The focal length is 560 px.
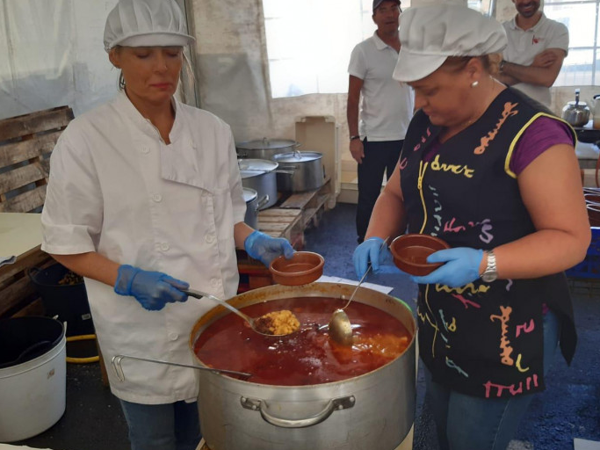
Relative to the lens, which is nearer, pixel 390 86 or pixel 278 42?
pixel 390 86

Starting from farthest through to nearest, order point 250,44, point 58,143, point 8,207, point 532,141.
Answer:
1. point 250,44
2. point 8,207
3. point 58,143
4. point 532,141

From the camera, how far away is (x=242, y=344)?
1592mm

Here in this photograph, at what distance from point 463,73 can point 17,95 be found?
11.4 ft

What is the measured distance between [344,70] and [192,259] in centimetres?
515

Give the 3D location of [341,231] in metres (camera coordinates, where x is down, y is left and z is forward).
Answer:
(0.07, -0.44, 5.91)

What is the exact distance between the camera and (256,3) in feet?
19.8

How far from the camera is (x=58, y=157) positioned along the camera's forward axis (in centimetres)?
169

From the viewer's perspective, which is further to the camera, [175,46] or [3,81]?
[3,81]

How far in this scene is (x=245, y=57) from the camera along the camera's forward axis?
20.1 ft

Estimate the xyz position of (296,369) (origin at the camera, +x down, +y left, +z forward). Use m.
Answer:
(0.38, 0.01, 1.47)

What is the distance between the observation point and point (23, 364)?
9.07 feet

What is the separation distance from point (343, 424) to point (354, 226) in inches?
193

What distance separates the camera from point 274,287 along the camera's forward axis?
1.81 metres

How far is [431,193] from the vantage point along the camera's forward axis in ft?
5.42

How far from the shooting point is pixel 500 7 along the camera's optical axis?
228 inches

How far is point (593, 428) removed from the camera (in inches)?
109

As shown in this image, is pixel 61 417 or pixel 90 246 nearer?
pixel 90 246

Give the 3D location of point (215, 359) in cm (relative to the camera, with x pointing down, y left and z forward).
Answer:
(36, 23, 154)

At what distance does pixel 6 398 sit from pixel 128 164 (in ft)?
5.63

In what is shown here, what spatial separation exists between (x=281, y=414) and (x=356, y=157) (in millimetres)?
4132

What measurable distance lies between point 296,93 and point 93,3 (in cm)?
252

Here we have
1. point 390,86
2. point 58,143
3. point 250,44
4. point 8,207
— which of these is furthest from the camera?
point 250,44
